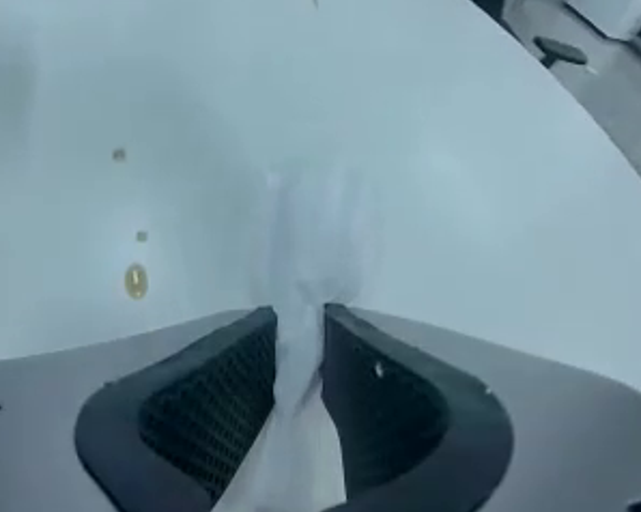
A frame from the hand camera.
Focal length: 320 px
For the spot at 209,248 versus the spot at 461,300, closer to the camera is the spot at 209,248.
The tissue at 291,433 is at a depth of 131 mm.
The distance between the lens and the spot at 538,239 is 185 mm.
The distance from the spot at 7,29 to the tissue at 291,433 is 304 mm.
